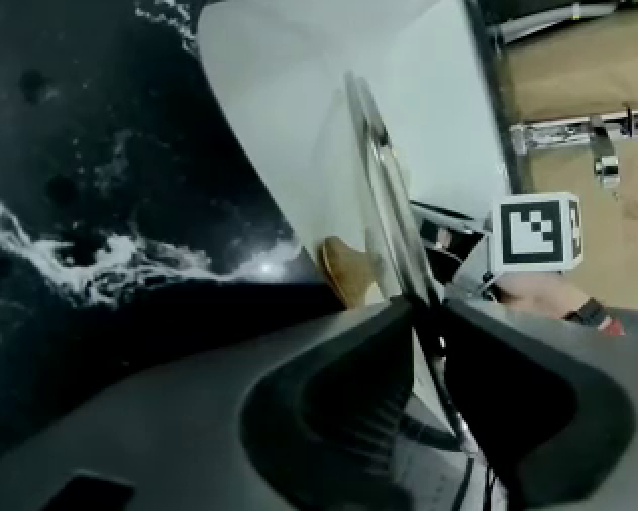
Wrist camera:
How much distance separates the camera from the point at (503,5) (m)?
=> Around 0.316 m.
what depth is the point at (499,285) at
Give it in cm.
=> Its depth is about 24.0 cm.
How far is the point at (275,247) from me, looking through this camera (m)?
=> About 0.081 m from the camera.
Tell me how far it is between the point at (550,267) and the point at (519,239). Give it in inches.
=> Around 1.3 in, point to point.
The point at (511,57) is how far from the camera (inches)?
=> Maybe 13.9 in.
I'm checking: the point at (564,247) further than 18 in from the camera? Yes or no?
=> No.
